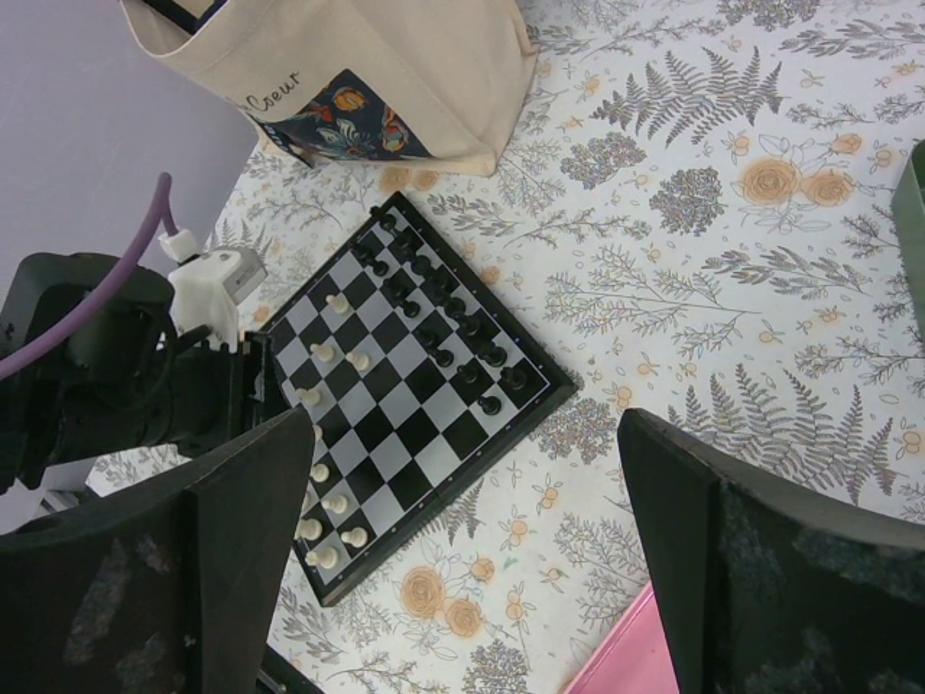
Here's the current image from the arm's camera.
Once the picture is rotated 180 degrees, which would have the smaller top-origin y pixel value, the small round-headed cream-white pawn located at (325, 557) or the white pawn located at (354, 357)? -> The small round-headed cream-white pawn
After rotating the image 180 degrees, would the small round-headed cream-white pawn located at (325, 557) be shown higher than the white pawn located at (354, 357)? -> Yes
